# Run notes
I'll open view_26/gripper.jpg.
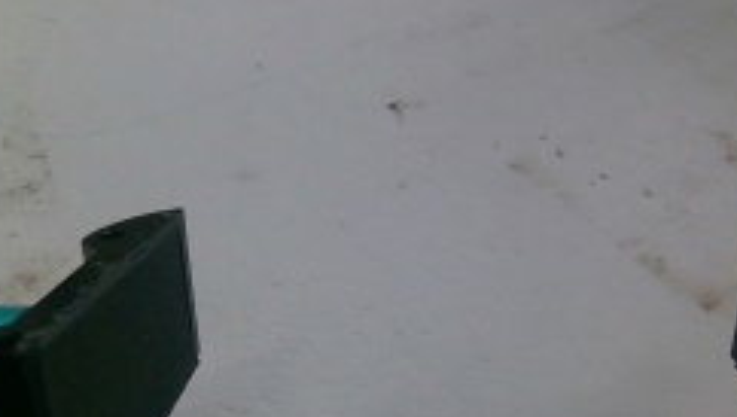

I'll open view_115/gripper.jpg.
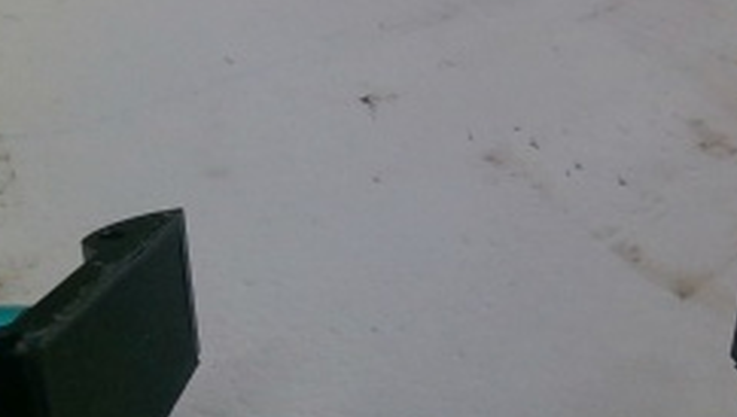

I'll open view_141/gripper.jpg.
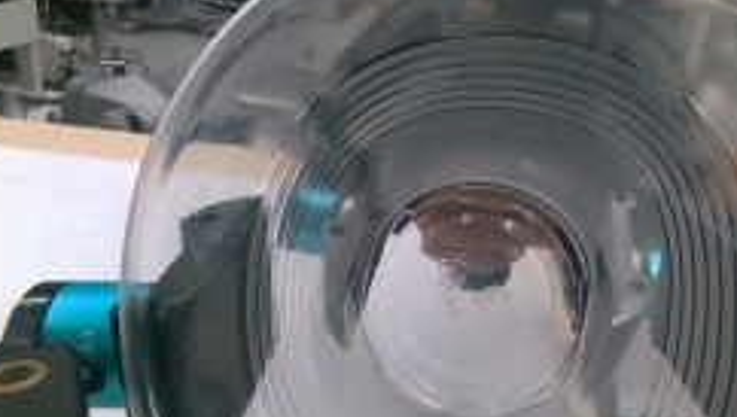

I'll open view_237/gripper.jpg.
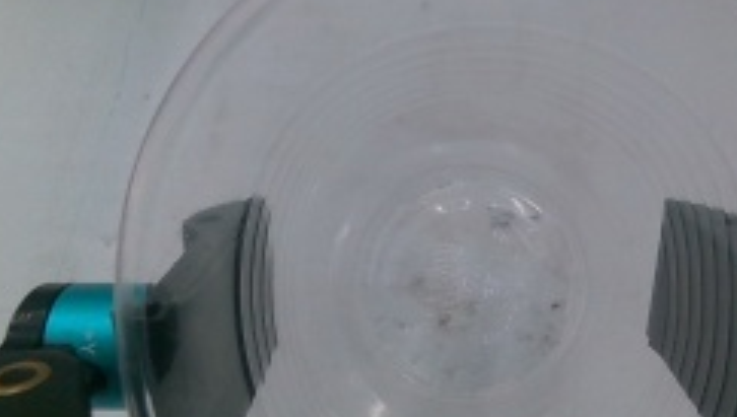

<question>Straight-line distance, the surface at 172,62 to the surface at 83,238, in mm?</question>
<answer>69</answer>
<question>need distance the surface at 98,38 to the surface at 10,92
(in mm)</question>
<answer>37</answer>
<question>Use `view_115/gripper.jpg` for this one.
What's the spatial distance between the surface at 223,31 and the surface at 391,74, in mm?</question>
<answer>73</answer>
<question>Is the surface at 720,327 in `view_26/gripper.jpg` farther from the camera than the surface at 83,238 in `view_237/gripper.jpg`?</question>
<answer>no</answer>
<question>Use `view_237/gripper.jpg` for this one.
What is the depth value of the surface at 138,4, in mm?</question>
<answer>252</answer>
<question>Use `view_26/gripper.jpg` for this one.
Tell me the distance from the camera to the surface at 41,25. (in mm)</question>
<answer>280</answer>
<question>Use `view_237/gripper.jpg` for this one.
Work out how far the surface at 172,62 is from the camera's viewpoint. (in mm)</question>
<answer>241</answer>
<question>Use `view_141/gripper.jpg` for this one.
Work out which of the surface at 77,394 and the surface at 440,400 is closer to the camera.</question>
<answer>surface at 77,394</answer>
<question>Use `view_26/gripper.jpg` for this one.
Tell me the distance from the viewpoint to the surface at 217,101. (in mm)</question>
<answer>237</answer>
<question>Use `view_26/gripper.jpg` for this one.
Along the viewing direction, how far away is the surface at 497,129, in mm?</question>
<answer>226</answer>
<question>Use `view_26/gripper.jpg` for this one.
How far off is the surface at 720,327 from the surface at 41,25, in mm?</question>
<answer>273</answer>
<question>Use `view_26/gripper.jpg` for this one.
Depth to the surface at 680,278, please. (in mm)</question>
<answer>173</answer>
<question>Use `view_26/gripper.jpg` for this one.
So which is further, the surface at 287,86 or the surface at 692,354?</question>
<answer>surface at 287,86</answer>
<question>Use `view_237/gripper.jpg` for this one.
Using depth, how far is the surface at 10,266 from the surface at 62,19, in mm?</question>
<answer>95</answer>
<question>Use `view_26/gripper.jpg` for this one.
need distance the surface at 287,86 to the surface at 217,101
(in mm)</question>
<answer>26</answer>
